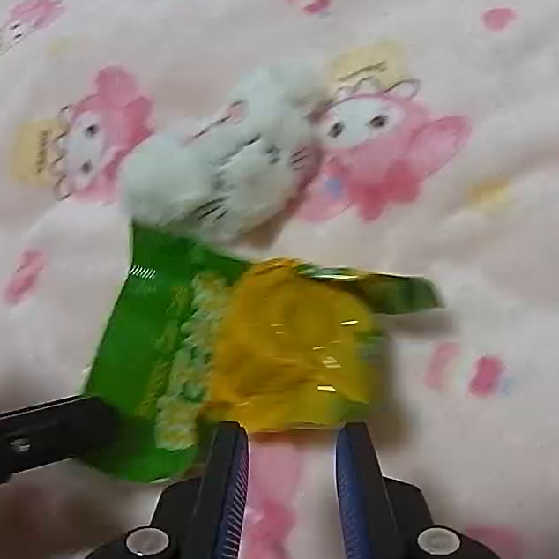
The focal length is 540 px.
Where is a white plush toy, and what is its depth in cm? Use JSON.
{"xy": [223, 161], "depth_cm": 21.6}
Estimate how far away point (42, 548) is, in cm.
20.0
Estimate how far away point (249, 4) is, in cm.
27.2
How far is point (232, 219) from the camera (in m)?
0.225
